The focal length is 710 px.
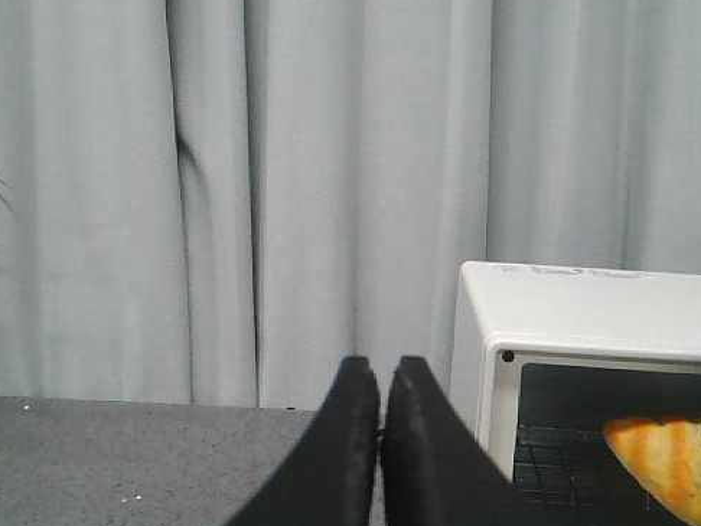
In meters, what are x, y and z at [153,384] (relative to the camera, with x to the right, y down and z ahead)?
(-0.216, 0.132, 0.812)

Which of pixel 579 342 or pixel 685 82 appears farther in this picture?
pixel 685 82

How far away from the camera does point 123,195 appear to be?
2.489ft

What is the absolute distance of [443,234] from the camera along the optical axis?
738 mm

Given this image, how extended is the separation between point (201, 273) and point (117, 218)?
4.11 inches

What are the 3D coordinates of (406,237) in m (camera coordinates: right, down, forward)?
(0.060, -0.028, 0.759)

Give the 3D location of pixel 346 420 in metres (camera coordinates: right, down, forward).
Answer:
(0.000, 0.019, 0.090)

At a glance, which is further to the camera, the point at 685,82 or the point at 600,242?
the point at 600,242

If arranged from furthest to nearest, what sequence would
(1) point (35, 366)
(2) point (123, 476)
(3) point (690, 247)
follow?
(1) point (35, 366)
(3) point (690, 247)
(2) point (123, 476)

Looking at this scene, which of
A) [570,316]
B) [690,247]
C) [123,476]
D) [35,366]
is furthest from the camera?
[35,366]

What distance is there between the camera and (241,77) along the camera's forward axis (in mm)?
718

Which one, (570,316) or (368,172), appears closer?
(570,316)

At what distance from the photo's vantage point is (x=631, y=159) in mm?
739

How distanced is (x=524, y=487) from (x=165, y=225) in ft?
1.436

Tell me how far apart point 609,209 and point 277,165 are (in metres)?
0.357

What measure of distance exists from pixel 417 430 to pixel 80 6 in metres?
0.731

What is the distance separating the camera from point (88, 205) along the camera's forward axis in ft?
2.525

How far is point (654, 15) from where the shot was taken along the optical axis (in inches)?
26.95

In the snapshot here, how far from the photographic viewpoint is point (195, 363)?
2.663 ft

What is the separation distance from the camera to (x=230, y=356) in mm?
797

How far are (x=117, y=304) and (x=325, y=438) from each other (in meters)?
0.751

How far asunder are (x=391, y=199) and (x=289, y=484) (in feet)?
2.231

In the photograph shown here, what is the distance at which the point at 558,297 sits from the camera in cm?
56.5
